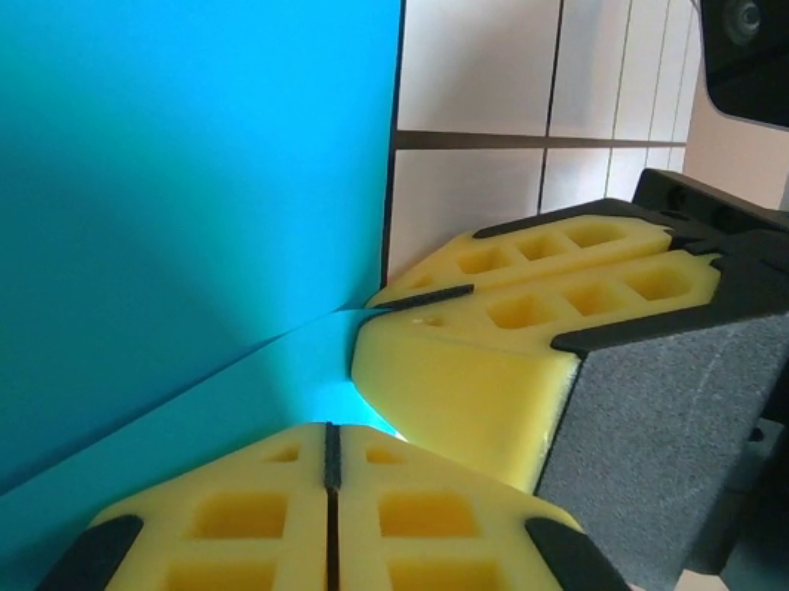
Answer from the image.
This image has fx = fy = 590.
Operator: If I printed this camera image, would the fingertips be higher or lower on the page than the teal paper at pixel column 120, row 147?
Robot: In the camera image, the fingertips appear lower than the teal paper at pixel column 120, row 147.
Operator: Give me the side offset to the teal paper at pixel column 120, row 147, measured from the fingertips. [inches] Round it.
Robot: Estimate: 1 in to the left.
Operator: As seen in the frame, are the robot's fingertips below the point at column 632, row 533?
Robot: No.
